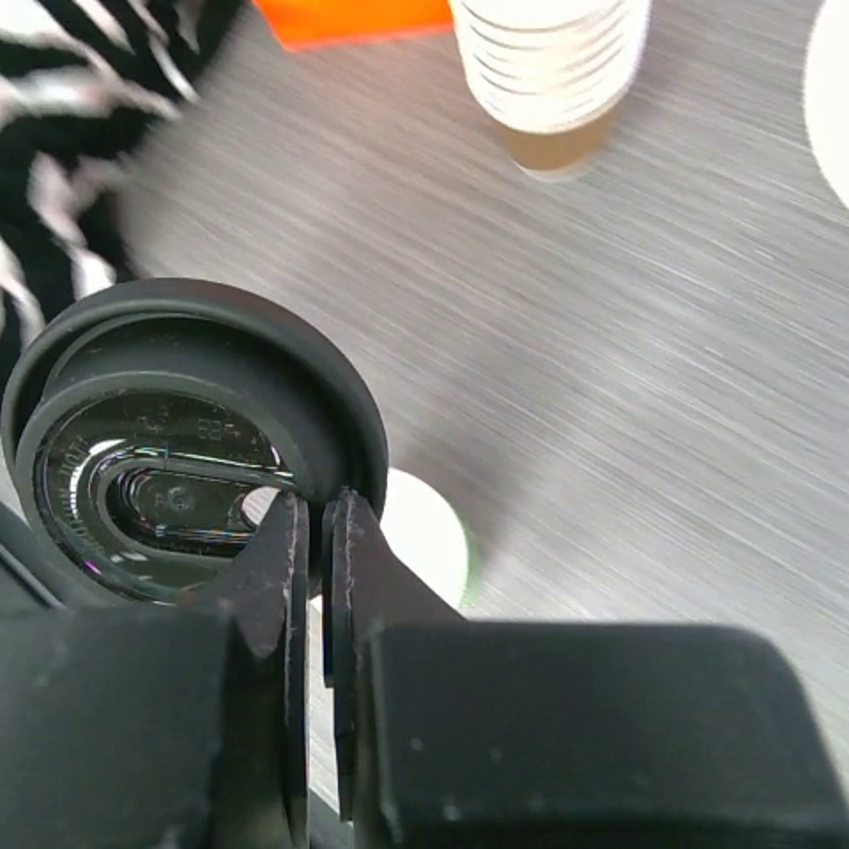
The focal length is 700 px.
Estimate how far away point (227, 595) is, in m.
0.087
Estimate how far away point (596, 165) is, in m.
0.443
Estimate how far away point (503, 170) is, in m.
0.462
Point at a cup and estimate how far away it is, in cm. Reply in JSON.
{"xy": [552, 66], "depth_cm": 31.7}
